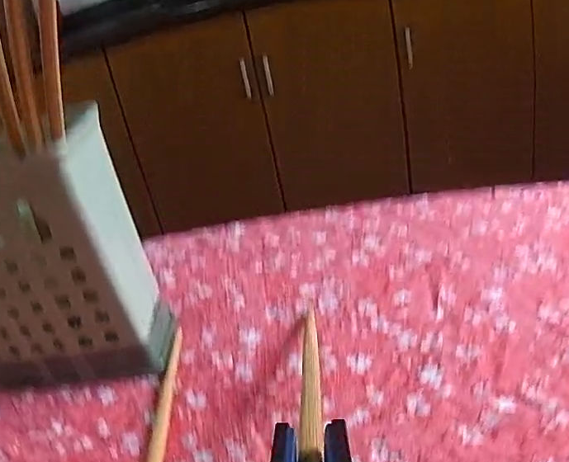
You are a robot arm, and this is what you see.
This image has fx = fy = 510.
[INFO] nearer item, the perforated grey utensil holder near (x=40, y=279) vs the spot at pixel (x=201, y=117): perforated grey utensil holder near (x=40, y=279)
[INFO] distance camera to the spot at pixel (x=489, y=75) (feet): 4
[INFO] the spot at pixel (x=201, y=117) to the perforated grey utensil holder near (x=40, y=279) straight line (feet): 4
